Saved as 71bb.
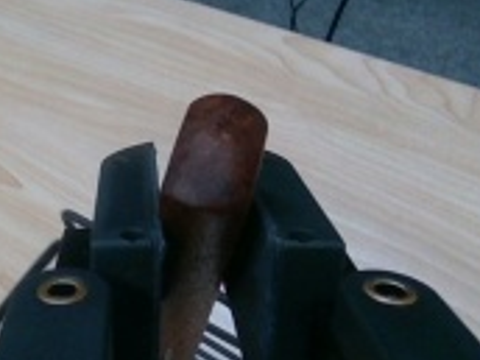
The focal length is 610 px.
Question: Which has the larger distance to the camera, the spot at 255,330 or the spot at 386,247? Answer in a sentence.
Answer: My answer is the spot at 386,247.

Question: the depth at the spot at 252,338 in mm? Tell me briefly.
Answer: About 86 mm from the camera.

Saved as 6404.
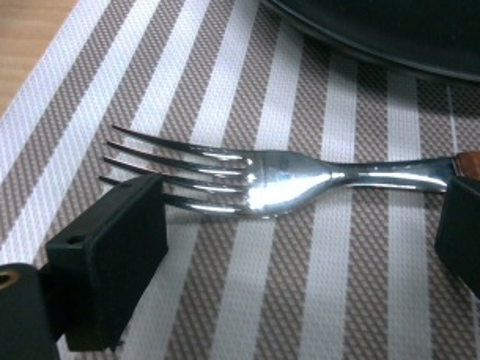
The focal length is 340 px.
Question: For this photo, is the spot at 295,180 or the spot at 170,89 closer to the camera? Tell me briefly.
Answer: Going with the spot at 295,180.

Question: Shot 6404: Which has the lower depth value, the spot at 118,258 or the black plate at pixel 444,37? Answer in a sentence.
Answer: The spot at 118,258 is nearer.

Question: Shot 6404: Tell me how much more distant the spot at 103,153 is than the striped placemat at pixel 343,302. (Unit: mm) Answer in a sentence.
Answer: Depth difference is 29 mm.

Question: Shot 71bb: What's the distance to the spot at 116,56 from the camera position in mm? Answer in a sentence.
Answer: It's about 437 mm away.

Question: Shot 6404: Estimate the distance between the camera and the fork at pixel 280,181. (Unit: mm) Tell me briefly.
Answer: About 108 mm from the camera.

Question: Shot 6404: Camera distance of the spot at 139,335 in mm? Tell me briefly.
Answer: 93 mm from the camera.

